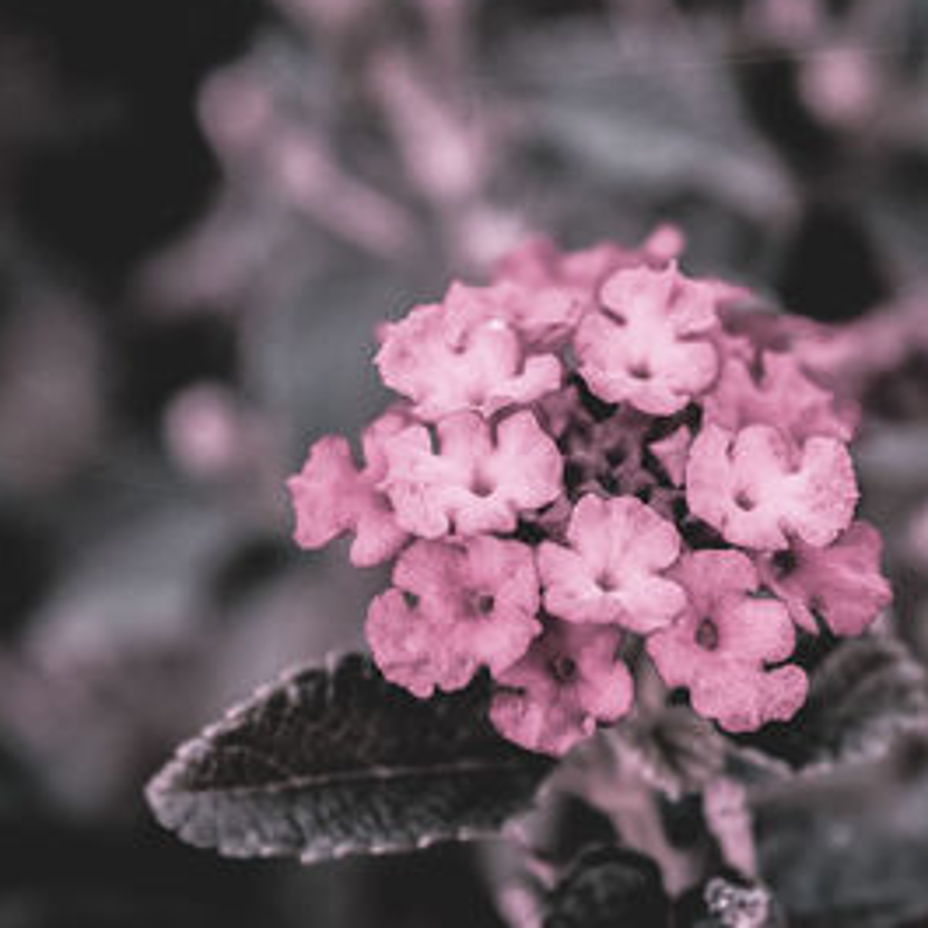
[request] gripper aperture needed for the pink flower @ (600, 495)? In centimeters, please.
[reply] 3.1
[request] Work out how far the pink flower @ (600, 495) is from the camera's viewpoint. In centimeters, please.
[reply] 13.1
